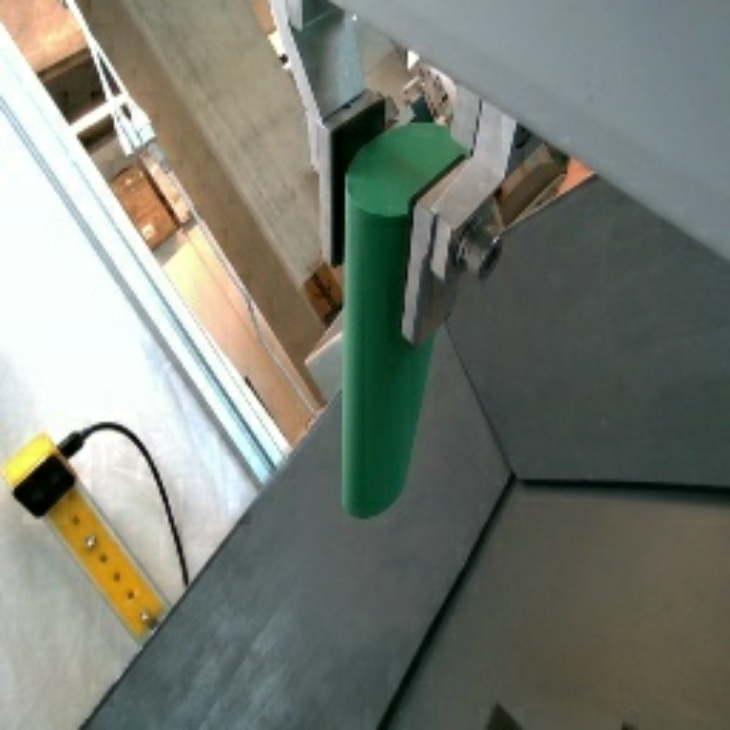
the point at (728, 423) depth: 293 millimetres
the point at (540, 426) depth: 430 millimetres
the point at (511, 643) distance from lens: 338 millimetres
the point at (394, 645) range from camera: 391 millimetres
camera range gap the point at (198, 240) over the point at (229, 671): 3449 millimetres
